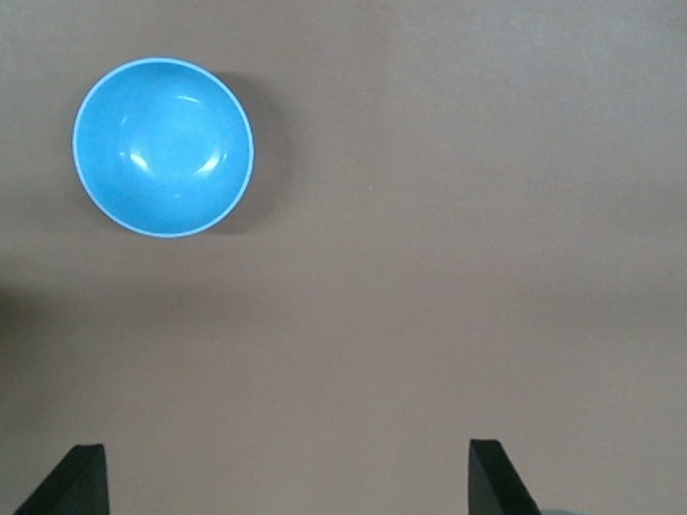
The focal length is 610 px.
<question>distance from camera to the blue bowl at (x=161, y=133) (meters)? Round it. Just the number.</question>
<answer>0.50</answer>
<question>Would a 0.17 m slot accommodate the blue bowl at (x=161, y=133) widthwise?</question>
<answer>yes</answer>
